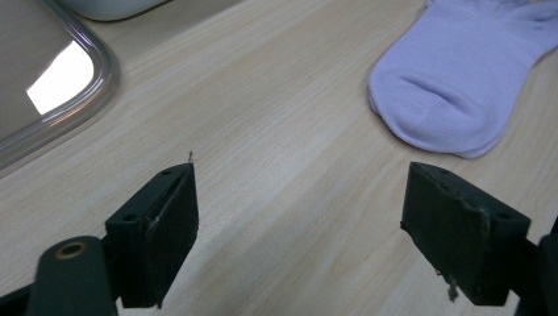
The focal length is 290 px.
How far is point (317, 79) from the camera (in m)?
0.179
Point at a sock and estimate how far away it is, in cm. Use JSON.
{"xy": [450, 74], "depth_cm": 19.3}
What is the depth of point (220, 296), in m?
0.115
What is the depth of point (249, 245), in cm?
12.6
